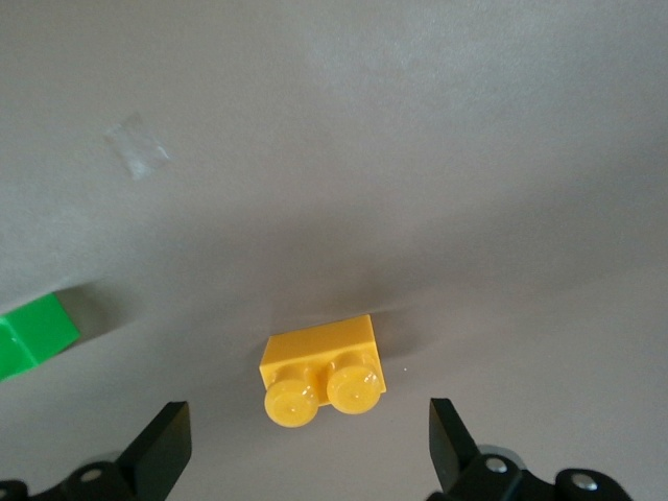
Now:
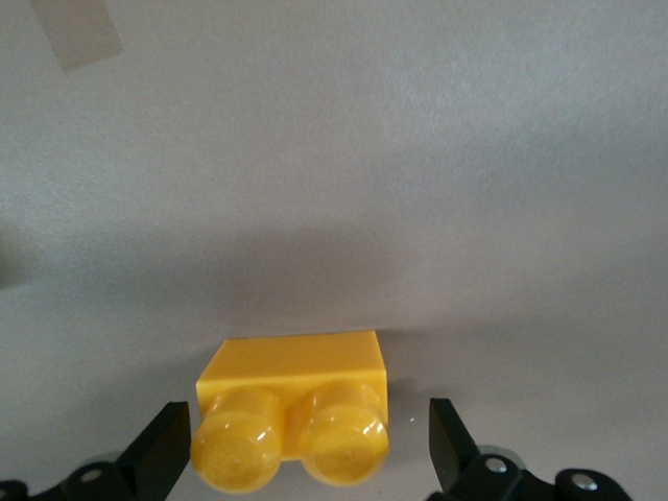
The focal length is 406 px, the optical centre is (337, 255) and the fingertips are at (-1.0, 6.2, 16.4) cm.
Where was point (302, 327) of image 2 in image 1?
[320, 319]
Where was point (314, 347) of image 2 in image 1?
[330, 332]
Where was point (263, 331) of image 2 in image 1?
[294, 326]
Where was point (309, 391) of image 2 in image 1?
[329, 361]
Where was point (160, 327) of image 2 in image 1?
[226, 335]
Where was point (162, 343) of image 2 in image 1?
[229, 345]
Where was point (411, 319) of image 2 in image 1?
[396, 300]
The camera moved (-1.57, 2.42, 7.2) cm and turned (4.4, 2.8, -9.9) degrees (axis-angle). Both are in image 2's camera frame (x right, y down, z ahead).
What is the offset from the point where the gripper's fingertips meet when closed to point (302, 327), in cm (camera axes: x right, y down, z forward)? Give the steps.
Same point in image 1: (320, 319)
Lens distortion: small
Without the rotation = (320, 319) rotated by (-4.4, -2.8, 9.9) degrees = (286, 346)
Disparity in y = 346 − 327 = 19 px
Pixels from centre = 346 − 255 = 91 px
Depth = (focal length × move down − pixels from centre × move ahead) / disparity = (406 × 2.42 − 91 × 7.2) / 19 = (982.52 − 655.2) / 19 = 327.32 / 19 = 17.2 cm
Right of the camera = (x − centre x) × depth / focal length = (302 − 337) × 17.2 / 406 = -1.5 cm
Down from the camera = (y − centre y) × depth / focal length = (327 − 255) × 17.2 / 406 = 3.1 cm
Offset = (right, down, depth) − fingertips = (-1.5, 3.1, 17.2) − (-1.0, 6.2, 16.4) = (-0.5, -3.1, 0.8) cm
If I closed now, would that point be between the fingertips? no
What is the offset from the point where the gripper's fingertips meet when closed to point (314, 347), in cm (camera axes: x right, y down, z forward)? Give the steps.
Same point in image 1: (330, 332)
Lens distortion: small
Without the rotation = (330, 332) rotated by (-4.4, -2.8, 9.9) degrees = (294, 361)
Disparity in x = 294 − 314 = -20 px
Pixels from centre = 294 − 337 = -43 px
Depth = (focal length × move right − pixels from centre × move ahead) / disparity = (406 × (-1.57) − (-43) × 7.2) / (-20) = (-637.42 − (-309.6)) / (-20) = -327.82 / (-20) = 16.4 cm
Right of the camera = (x − centre x) × depth / focal length = (314 − 337) × 16.4 / 406 = -0.9 cm
Down from the camera = (y − centre y) × depth / focal length = (347 − 255) × 16.4 / 406 = 3.7 cm
Offset = (right, down, depth) − fingertips = (-0.9, 3.7, 16.4) − (-1.0, 6.2, 16.4) = (0.1, -2.5, 0.0) cm
If I closed now, would that point be between the fingertips? no
